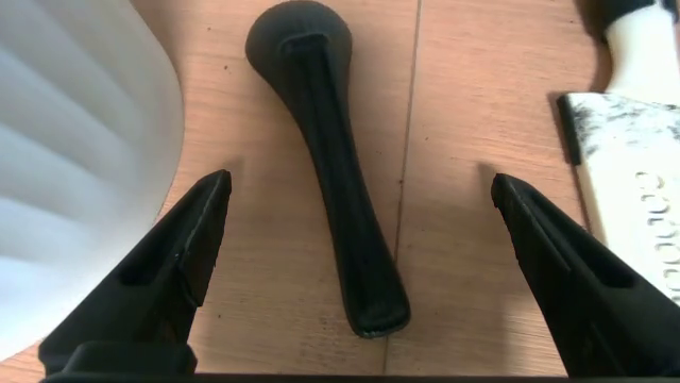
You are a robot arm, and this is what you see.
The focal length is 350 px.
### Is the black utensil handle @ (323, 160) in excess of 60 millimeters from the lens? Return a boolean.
true

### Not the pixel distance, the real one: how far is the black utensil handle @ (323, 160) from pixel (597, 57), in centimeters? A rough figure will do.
They're about 14 centimeters apart.

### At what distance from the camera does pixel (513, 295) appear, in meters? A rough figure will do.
It's roughly 0.13 meters from the lens.

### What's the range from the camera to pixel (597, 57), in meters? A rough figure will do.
0.16 meters from the camera.

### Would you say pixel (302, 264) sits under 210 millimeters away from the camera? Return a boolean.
true

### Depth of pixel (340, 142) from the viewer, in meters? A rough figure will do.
About 0.13 meters from the camera.

